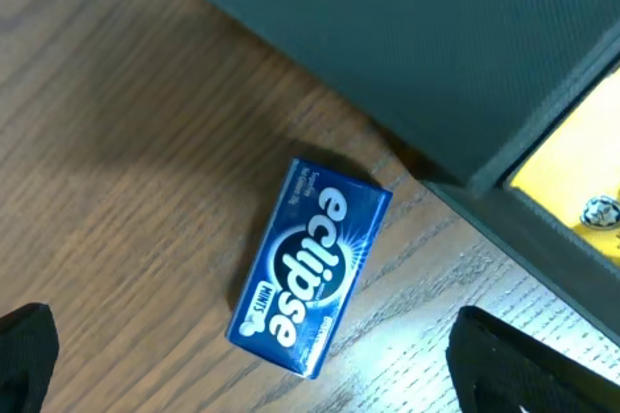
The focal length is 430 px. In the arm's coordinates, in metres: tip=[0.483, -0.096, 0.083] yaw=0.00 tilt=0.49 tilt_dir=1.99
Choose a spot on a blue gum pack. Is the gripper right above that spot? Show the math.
Blue gum pack: at (308, 284)
Going straight down, the gripper lands at: (283, 263)
Offset right in the picture ≈ 0.009 m
Offset up in the picture ≈ -0.008 m
Picture right, in the arm's axes = (cos(yaw), sin(yaw)) = (cos(0.00), sin(0.00)) = (1.000, 0.000)
Picture up, in the arm's axes = (-sin(yaw), cos(yaw)) = (0.000, 1.000)
Move = offset right × picture right + offset up × picture up = 0.009 × (1.000, 0.000) + (-0.008) × (0.000, 1.000) = (0.009, -0.008) m
New position = tip + move = (0.483, -0.096) + (0.009, -0.008) = (0.492, -0.104) m
Distance to move = √(0.009² + (-0.008)²) = 0.012 m
Lined up (within 0.02 m)? 0.012 < 0.02, so yes
